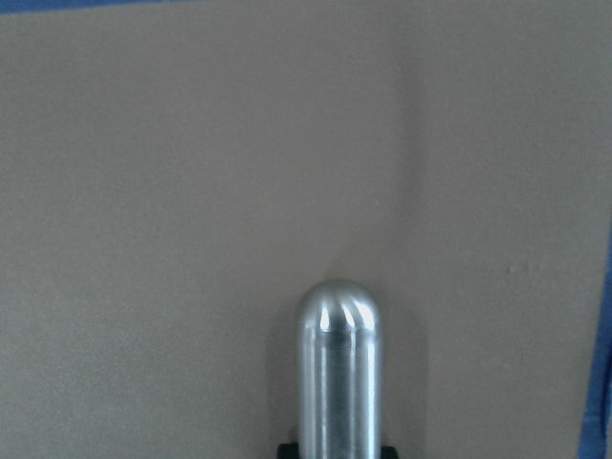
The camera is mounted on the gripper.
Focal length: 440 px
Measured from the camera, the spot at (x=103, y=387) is 0.151 metres away.
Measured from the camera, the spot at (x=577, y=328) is 0.138 metres away.
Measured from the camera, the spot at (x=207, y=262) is 0.137 metres away.
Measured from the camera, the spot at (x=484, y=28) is 0.115 metres away.
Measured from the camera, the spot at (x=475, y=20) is 0.115 metres away.
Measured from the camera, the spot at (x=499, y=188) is 0.127 metres away.
